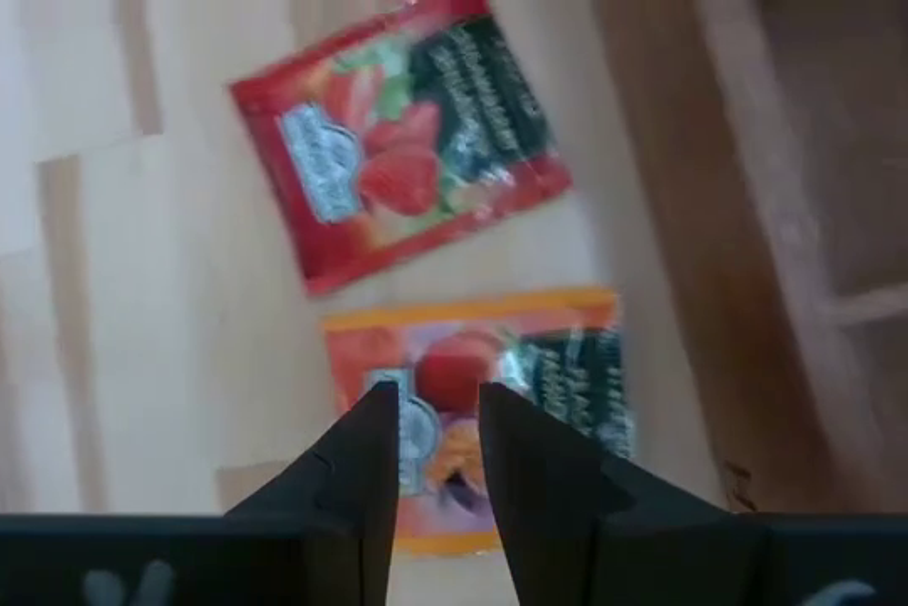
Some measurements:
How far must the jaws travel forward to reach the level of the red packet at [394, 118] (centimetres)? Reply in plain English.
Measured along the approach axis, the fingertips are short of the red packet at [394, 118] by 6.1 centimetres.
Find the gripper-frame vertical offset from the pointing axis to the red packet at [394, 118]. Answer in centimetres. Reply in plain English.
For the arm to point straight at the red packet at [394, 118], its up/down shift in the gripper's own frame is 5.1 centimetres up.
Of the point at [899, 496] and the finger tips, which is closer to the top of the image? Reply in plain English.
The finger tips are nearer the top of the image than the point at [899, 496].
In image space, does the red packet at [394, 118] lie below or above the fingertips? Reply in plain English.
In the 2D image, the red packet at [394, 118] is above the fingertips.
